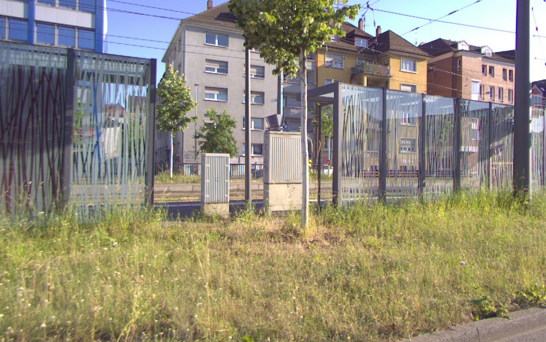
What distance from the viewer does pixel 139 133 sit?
6026 millimetres

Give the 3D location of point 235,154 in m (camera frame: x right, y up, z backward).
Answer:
(-3.46, 1.48, -33.69)

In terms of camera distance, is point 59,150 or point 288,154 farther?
point 288,154

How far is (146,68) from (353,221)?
4.47 m

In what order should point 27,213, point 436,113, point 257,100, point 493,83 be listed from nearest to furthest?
point 27,213
point 436,113
point 257,100
point 493,83

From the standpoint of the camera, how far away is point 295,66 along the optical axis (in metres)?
5.69

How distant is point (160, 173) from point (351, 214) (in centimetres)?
1434

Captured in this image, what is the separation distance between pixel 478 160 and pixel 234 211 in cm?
691

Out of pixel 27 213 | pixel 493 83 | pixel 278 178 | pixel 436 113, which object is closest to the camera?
pixel 27 213

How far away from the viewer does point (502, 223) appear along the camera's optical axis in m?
6.75

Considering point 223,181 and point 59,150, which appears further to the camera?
point 223,181

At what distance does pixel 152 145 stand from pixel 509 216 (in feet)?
22.7

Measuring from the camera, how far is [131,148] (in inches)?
234

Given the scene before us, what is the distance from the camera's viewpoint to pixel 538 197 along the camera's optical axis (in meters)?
8.64

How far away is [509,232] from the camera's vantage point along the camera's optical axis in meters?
5.99

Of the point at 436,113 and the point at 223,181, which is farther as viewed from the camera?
the point at 436,113

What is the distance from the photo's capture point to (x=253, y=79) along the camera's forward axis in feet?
130

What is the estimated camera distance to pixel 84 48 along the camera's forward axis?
5.59 meters

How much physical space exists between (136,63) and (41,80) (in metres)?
1.36

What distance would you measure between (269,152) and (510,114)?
6132 mm

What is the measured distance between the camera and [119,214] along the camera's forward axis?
5619 millimetres

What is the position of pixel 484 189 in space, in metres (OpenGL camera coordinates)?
(5.42, -0.44, -9.19)

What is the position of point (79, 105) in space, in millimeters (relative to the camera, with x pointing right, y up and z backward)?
(-2978, 972, -5665)
